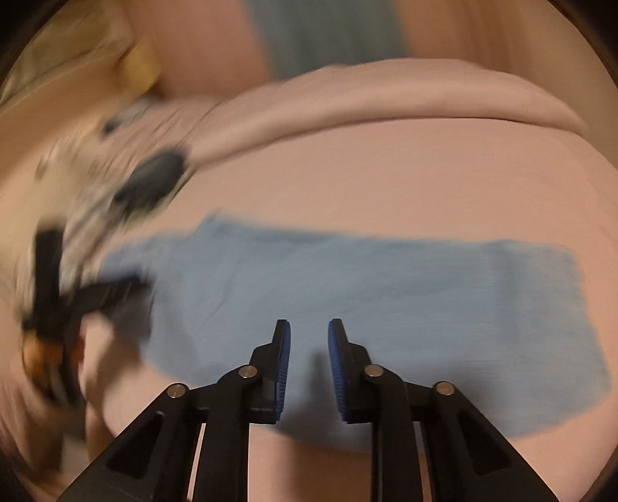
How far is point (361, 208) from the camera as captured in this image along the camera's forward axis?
26.5 cm

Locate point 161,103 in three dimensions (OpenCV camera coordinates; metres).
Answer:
(-0.928, -1.019, 1.052)

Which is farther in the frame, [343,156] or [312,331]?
[343,156]

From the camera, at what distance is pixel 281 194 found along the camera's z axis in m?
0.345

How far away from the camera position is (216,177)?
0.511 metres

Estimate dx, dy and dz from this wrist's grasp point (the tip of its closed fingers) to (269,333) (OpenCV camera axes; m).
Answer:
(-0.033, 0.023, 0.064)

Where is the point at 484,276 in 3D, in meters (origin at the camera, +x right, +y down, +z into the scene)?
(0.149, 0.011, 0.159)

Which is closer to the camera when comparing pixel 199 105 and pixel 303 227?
pixel 303 227

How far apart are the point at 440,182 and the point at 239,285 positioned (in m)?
0.268

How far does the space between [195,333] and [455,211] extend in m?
0.299

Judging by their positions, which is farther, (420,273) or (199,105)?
(199,105)

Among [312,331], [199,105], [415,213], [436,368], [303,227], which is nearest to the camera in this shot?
[436,368]

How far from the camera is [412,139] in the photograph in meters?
0.342

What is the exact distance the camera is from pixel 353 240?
234 millimetres

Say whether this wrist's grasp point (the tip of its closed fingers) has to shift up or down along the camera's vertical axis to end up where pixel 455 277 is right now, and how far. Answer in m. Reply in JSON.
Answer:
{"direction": "up", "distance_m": 0.024}

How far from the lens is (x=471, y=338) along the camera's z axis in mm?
134

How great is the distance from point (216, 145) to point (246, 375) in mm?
625

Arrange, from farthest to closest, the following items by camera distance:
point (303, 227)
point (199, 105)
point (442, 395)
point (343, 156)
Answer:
point (199, 105)
point (343, 156)
point (303, 227)
point (442, 395)

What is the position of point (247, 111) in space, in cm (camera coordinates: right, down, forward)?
(-20.5, -52.5, 68.7)

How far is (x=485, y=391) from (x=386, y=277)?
124mm

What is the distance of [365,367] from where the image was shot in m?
0.079

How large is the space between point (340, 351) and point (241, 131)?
585 millimetres

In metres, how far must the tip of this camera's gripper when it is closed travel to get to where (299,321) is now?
0.065

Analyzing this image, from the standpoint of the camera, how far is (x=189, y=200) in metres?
0.474

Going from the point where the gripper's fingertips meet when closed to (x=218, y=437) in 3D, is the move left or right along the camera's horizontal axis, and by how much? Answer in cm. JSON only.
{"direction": "left", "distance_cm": 2.5}

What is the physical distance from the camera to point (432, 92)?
1.126 ft

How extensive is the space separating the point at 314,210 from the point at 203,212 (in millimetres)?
229
